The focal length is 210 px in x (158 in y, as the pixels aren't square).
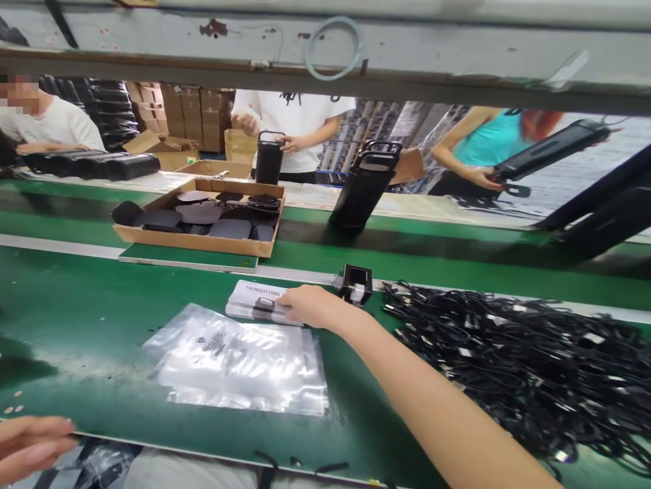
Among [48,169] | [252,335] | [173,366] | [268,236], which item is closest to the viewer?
[173,366]

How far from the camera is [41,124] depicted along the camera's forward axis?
72.0 cm

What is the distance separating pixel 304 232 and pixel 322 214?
13.6cm

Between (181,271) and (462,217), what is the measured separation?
100.8 cm

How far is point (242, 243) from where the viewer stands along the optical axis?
0.400 m

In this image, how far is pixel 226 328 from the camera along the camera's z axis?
0.302m

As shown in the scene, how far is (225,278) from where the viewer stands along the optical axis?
396 millimetres

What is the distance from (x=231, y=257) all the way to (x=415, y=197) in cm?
99.9

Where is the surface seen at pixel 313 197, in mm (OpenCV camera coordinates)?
(-55, -253, 875)

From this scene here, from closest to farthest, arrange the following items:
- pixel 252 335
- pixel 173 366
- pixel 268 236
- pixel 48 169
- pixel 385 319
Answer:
pixel 173 366
pixel 252 335
pixel 385 319
pixel 268 236
pixel 48 169

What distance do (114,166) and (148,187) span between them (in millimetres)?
161

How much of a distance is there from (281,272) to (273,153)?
24.36 inches

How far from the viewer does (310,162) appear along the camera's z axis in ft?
3.265

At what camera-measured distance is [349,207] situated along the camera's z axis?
641 mm

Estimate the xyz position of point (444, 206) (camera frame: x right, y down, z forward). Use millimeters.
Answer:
(474, -211, 1070)

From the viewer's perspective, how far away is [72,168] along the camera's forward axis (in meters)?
0.608

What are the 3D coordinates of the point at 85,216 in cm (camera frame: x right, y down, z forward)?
(-124.5, -19.6, 82.0)

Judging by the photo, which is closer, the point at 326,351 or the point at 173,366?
the point at 173,366

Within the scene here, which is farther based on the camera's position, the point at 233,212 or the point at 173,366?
the point at 233,212

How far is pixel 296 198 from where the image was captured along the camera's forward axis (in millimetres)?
824

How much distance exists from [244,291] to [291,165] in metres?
0.819

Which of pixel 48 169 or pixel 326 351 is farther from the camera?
pixel 48 169

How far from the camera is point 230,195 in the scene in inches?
28.03
